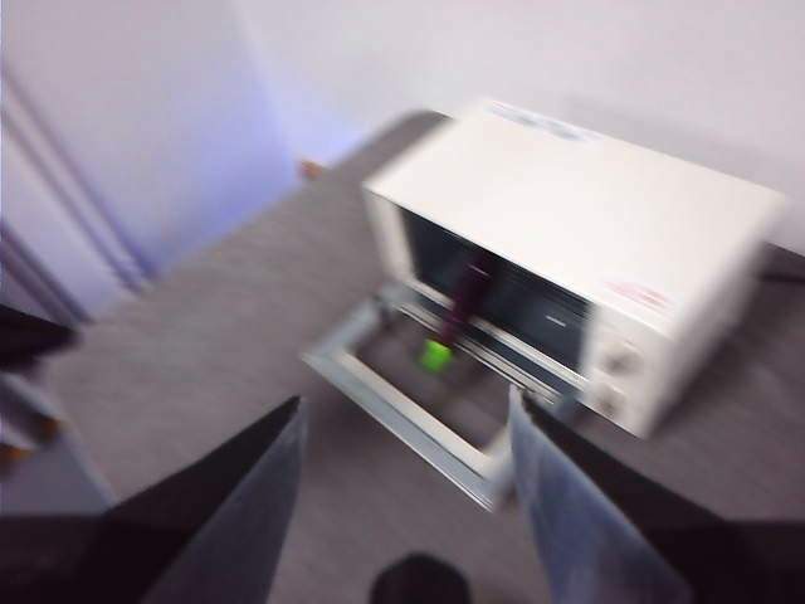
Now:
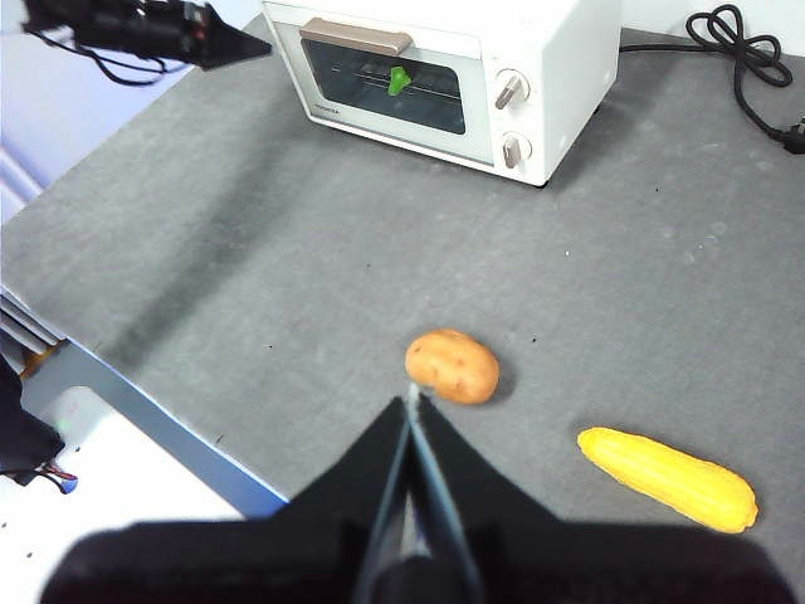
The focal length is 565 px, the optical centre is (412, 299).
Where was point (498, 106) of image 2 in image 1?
[607, 371]
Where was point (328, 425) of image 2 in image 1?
out of view
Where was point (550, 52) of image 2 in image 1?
[677, 338]
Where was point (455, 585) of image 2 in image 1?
on the gripper
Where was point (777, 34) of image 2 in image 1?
out of view
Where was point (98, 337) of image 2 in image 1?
hidden
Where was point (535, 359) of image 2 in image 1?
out of view
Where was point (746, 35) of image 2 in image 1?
out of view
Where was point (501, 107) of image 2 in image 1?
[609, 373]
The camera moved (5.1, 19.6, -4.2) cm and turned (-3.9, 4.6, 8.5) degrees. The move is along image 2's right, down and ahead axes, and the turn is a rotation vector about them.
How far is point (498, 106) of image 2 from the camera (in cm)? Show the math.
In image 1: (607, 371)
Lens distortion: small
With the camera's turn undone = (607, 371) rotated by (3.9, -4.6, -8.5) degrees = (562, 306)
Parallax in y = 306 - 106 = 200 px
Pixels from centre = 306 - 299 = 7 px
Depth = (focal length × move down - pixels from centre × move ahead) / parallax = (565 × 19.6 - 7 × (-4.2)) / 200 = (11074 - (-29.4)) / 200 = 11103.4 / 200 = 55.5 cm
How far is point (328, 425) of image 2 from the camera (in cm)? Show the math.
In image 1: out of view, so can't triangulate
Depth ≈ 55.3 cm
